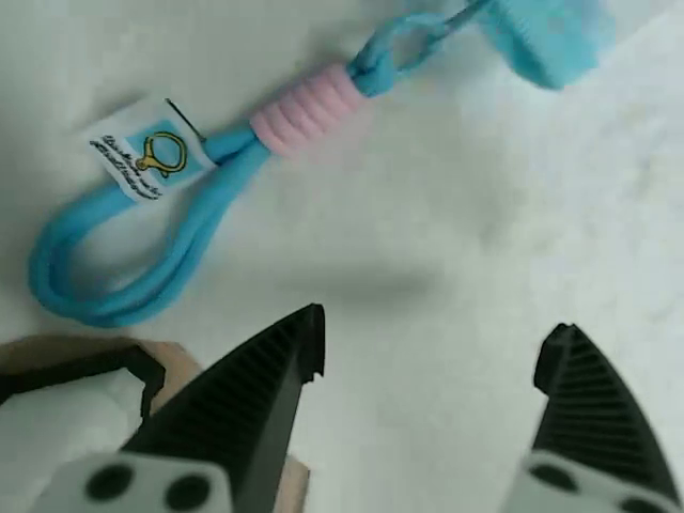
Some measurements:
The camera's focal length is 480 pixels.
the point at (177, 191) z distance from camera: 15.8 cm.
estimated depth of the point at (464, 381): 16.5 cm.
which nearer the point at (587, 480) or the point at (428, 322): The point at (587, 480).
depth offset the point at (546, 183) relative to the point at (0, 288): -2.6 cm.
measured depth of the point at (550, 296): 15.4 cm.
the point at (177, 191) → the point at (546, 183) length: 11.6 cm.
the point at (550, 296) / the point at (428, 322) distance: 4.0 cm.
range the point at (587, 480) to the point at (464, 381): 9.0 cm.
